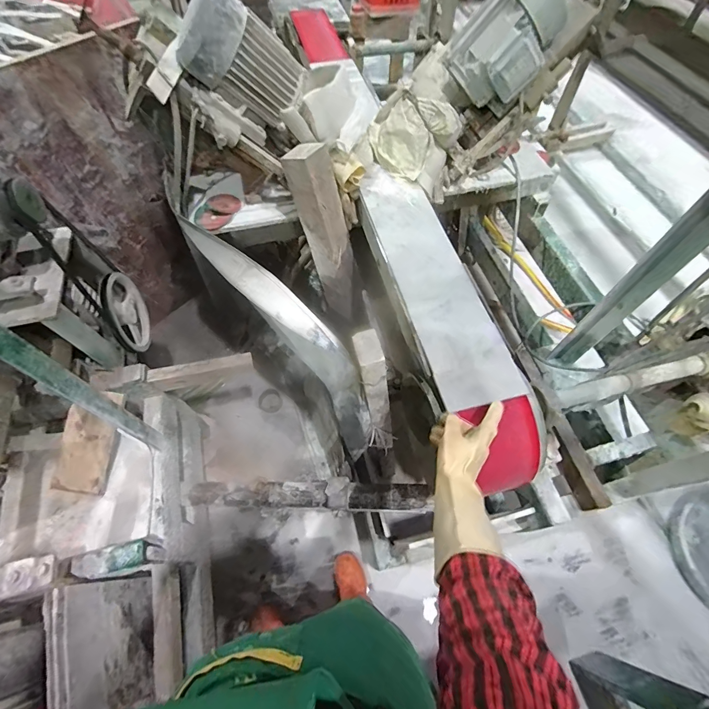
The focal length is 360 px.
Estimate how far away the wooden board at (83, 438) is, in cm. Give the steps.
Edges: (107, 392), (83, 494)
Actual span ≈ 25.6 cm
Span in the image = √((107 − 83)² + (494 − 392)²) = 105 px
Distance = focal length × actual span ÷ span in the image = 360 × 25.6 ÷ 105 = 87.8 cm
